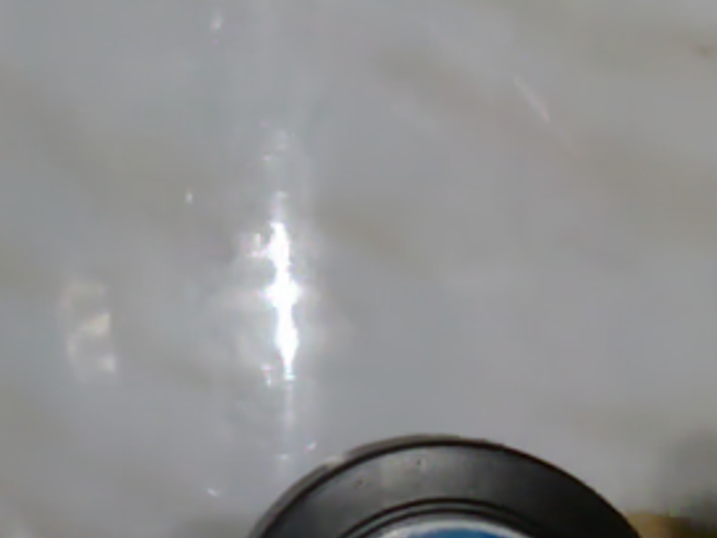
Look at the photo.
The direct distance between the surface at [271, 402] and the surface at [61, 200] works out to 67 mm.
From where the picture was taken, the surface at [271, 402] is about 267 mm away.
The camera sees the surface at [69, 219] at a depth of 269 mm.
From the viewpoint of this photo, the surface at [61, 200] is 269 mm away.
